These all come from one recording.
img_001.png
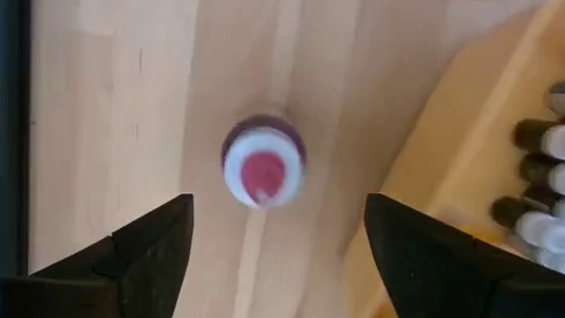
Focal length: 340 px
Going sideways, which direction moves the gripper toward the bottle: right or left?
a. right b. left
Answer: a
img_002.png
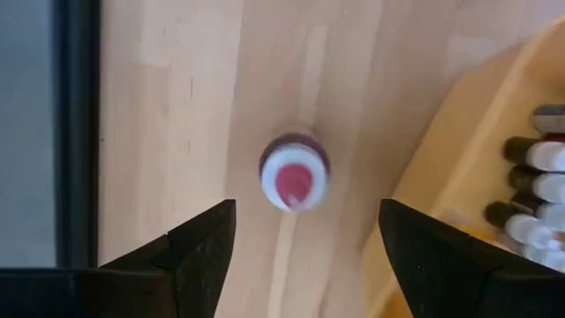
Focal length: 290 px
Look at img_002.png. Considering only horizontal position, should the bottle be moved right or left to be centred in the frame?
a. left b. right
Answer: a
